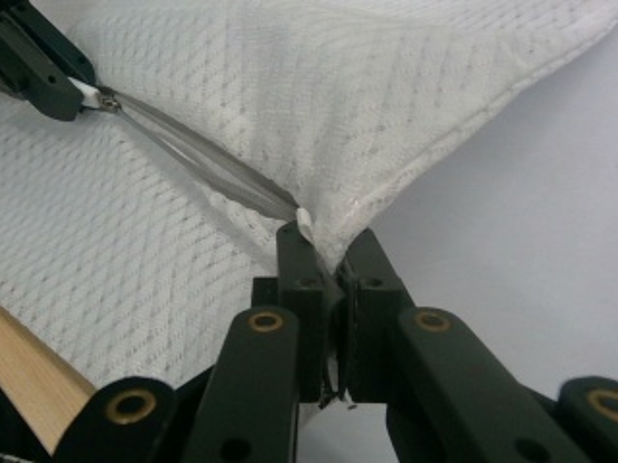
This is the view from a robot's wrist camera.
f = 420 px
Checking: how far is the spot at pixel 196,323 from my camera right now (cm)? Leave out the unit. 13.8
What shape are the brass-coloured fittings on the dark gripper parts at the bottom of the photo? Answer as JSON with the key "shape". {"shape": "round"}
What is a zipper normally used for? Opening and closing fabric items
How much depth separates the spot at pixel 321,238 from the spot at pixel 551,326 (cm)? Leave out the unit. 4.4
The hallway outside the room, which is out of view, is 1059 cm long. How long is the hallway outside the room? 1059 cm
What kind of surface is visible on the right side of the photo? A plain, pale, smooth surface
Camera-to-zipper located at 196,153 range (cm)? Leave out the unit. 16.3
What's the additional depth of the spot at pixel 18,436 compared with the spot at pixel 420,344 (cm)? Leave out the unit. 14.0
